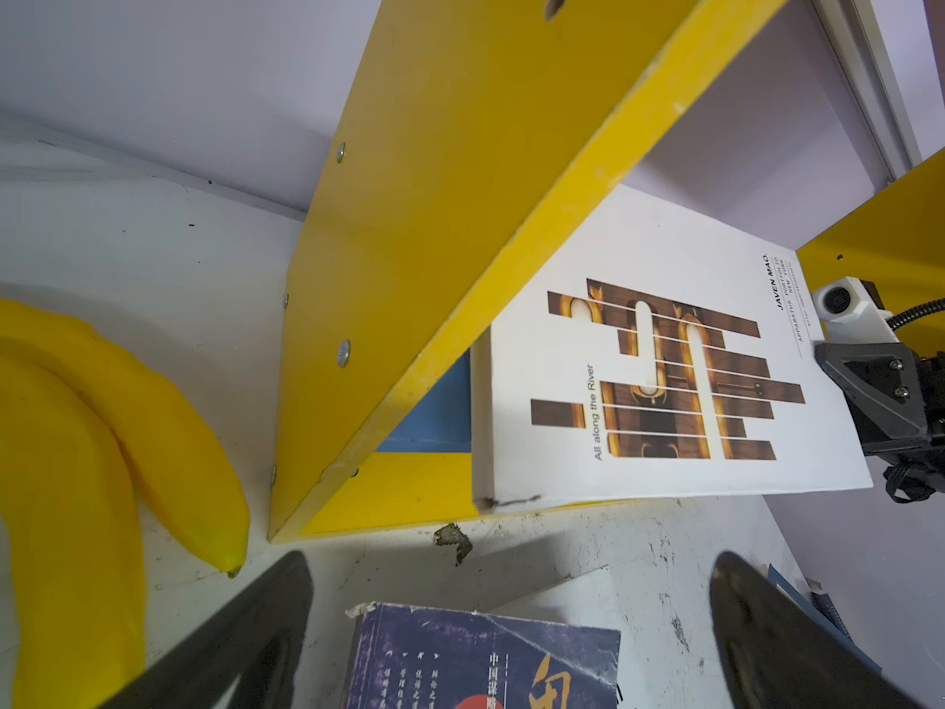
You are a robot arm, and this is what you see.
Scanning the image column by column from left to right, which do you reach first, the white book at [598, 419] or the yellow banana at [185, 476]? the yellow banana
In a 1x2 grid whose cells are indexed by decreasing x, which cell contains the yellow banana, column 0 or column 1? column 1
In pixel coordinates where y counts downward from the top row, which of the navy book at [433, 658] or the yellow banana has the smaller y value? the yellow banana
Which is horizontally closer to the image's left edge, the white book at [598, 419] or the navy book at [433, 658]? the navy book
